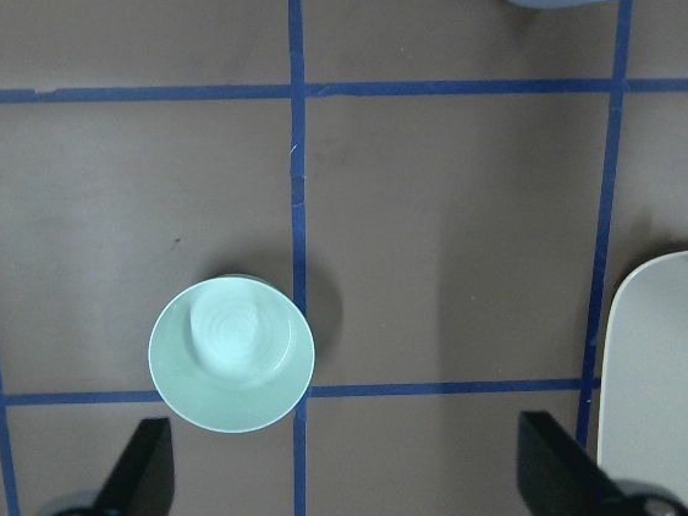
How far is it, along the gripper's heading, from the fingertips to the mint-green bowl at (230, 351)?
(A) 0.53 m (B) 0.16 m (C) 0.29 m
=> (C)
how much left or right till im lined up with the mint-green bowl
(A) 0.07 m right (B) 0.07 m left
=> (B)
